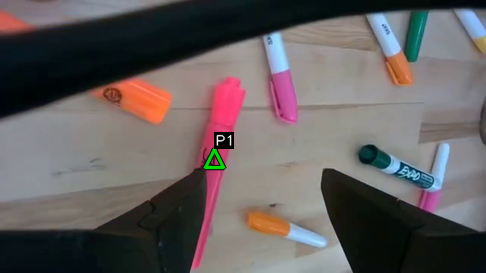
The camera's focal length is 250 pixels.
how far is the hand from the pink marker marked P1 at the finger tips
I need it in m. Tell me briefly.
Close to 0.048m.

